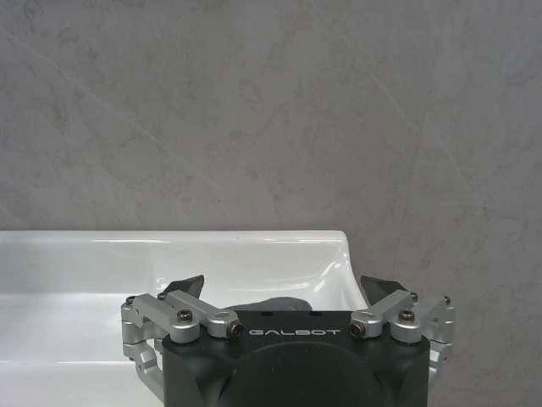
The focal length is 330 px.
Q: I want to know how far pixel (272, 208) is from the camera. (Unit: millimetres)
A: Approximately 377 millimetres.
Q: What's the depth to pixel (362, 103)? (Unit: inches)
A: Maybe 13.3 inches.
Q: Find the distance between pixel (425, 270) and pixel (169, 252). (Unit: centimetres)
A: Roughly 32.4 centimetres.
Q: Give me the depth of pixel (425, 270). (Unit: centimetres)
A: Looks like 43.0 centimetres.
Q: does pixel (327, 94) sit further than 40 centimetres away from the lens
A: no
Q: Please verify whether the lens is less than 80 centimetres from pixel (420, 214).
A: yes
